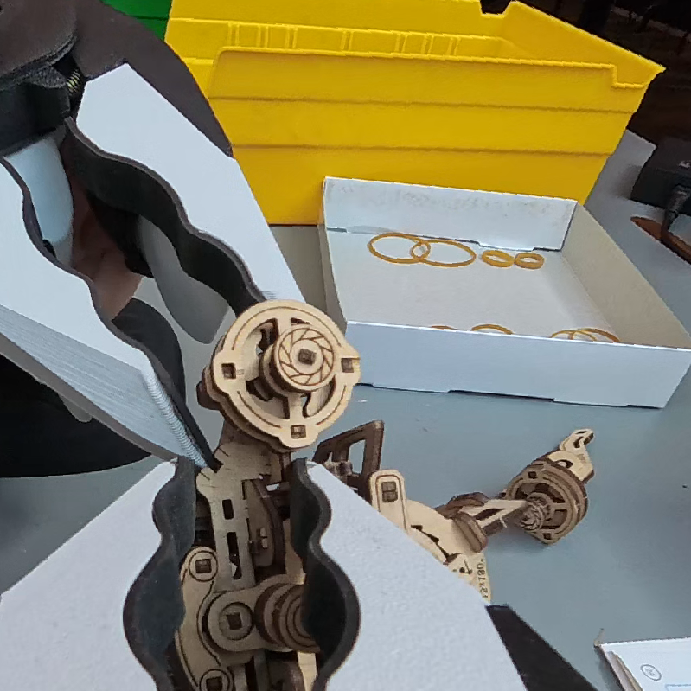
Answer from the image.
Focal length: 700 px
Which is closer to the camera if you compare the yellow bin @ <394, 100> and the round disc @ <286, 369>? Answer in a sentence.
I'd say the round disc.
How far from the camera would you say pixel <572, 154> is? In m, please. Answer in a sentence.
Its depth is about 0.54 m.
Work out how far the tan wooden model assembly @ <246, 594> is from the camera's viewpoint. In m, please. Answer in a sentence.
I'd estimate 0.13 m.
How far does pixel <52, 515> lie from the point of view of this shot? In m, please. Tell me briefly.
Somewhere near 0.24 m.
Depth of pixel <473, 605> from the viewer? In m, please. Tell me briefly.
Roughly 0.09 m.
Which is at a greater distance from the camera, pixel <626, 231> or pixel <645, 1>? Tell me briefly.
pixel <645, 1>
